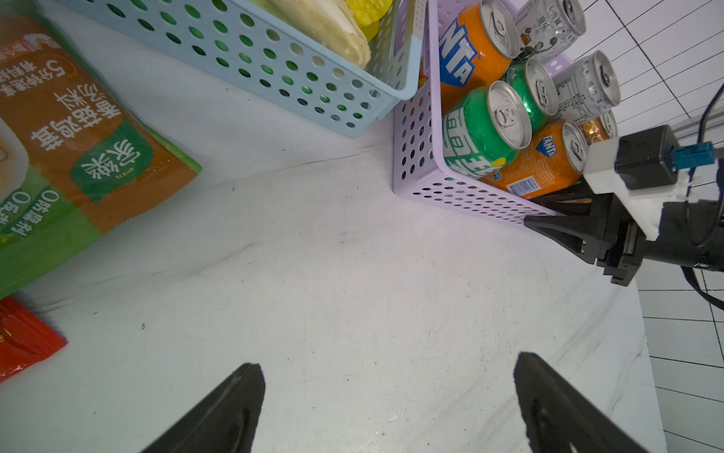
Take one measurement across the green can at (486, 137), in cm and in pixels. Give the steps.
True size ~ 6.7 cm
Edges: (466, 96), (501, 167)
Apparent size = sqrt((501 - 466)**2 + (167 - 96)**2) = 79 px
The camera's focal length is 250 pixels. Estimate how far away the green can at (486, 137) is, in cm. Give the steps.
Depth = focal length * true size / apparent size = 250 * 6.7 / 79 = 21.2 cm
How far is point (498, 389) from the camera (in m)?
0.30
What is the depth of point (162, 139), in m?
0.17
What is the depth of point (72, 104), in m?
0.14
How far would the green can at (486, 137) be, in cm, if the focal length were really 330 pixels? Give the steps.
Depth = focal length * true size / apparent size = 330 * 6.7 / 79 = 28.0 cm
